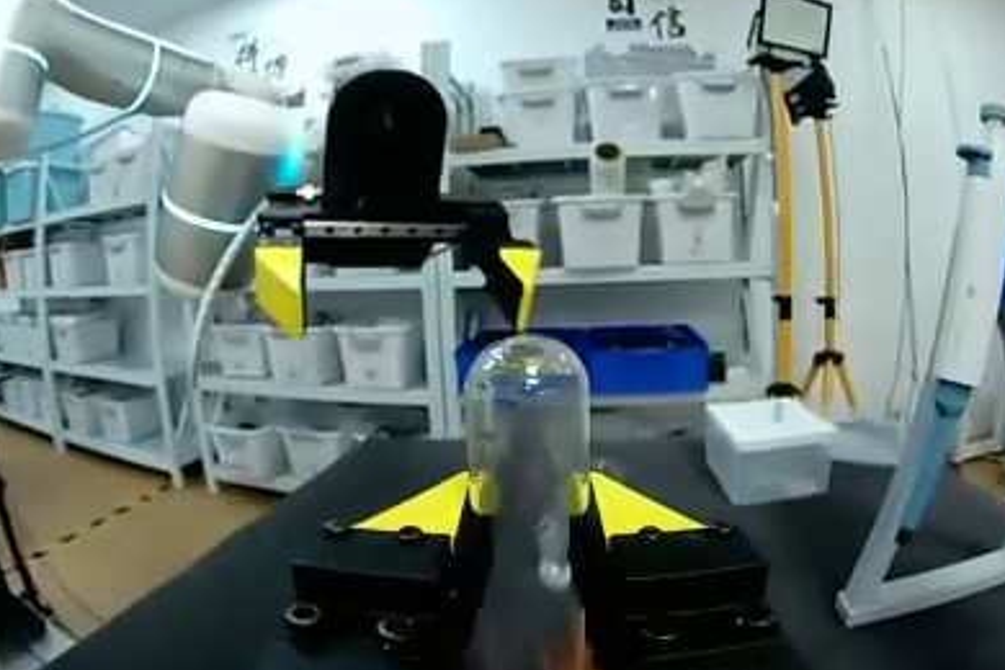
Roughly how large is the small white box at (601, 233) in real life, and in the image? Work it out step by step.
Actual span ≈ 25.5 cm
Edges: (560, 233), (640, 233)
Span in the image = 640 - 560 = 80 px
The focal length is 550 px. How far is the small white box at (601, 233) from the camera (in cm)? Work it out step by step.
Depth = focal length × actual span / span in the image = 550 × 25.5 / 80 = 175.3 cm
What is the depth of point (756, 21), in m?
1.448
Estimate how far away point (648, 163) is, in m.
2.060
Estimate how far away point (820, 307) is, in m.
2.127
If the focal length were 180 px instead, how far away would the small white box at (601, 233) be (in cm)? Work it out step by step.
Depth = focal length × actual span / span in the image = 180 × 25.5 / 80 = 57.4 cm
